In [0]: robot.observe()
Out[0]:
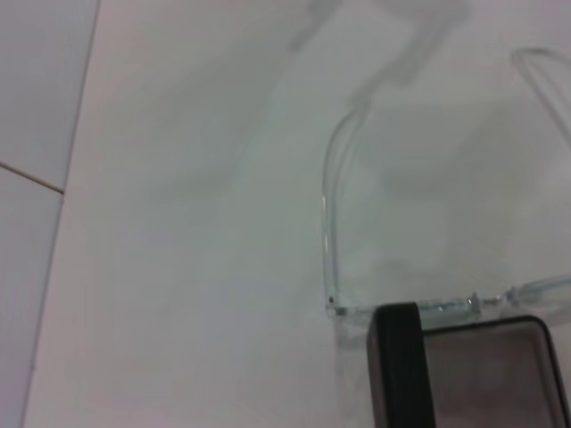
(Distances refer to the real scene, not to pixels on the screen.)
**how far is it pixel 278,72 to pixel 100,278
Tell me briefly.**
About 201 mm, straight-line.

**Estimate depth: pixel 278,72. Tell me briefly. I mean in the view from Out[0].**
Pixel 278,72 sits about 384 mm away.

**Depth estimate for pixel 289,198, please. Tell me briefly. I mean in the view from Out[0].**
It's about 344 mm away.

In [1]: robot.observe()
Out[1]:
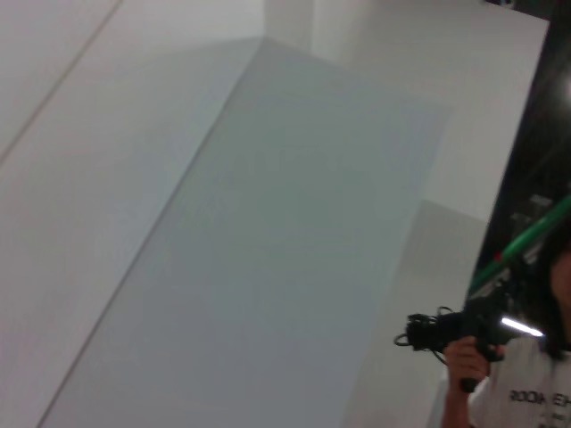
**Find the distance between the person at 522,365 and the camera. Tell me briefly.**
Somewhere near 1057 mm.

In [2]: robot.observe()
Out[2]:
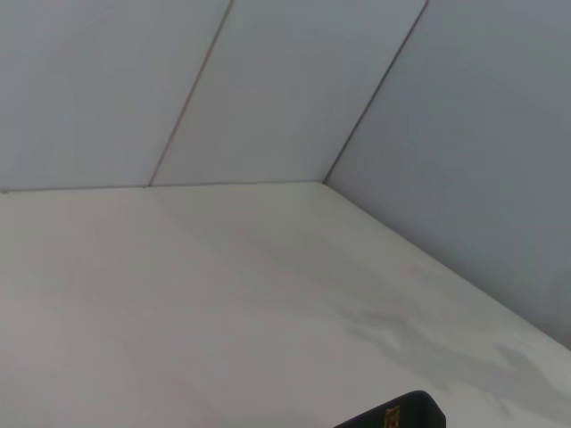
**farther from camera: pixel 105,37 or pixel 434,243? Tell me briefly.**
Pixel 434,243 is the farther one.

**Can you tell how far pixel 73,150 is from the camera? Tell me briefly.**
Roughly 401 mm.

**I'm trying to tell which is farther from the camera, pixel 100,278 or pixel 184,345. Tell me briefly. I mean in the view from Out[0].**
Pixel 100,278.

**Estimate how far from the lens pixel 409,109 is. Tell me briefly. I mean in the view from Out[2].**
Roughly 737 mm.

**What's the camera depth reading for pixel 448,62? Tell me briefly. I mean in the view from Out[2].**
Looks like 710 mm.

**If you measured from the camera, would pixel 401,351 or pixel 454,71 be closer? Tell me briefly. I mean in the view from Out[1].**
Pixel 401,351, by the look of it.

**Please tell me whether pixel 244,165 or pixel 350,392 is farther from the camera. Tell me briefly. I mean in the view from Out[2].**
That would be pixel 244,165.

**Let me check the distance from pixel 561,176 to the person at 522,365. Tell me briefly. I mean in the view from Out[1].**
I'd say 3084 mm.

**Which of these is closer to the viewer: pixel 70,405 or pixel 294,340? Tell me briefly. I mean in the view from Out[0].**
Pixel 294,340 sits closer.

